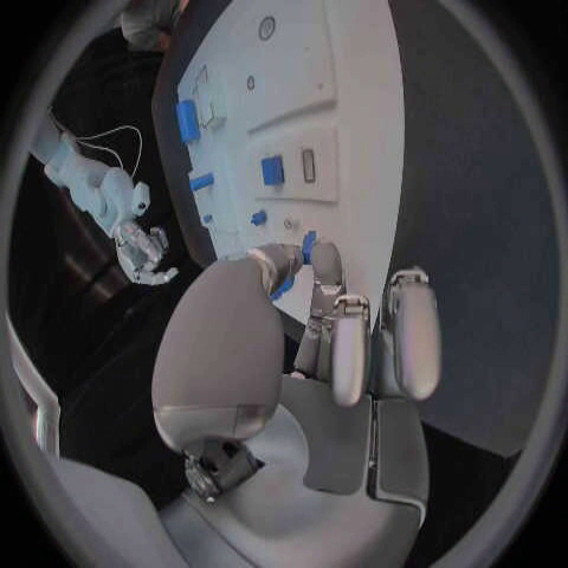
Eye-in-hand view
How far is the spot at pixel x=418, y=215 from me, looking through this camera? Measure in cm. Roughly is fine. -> around 9 cm
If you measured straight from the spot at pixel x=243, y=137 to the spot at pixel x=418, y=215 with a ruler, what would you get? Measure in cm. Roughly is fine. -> around 20 cm
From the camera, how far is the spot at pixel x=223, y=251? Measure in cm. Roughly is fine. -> around 34 cm
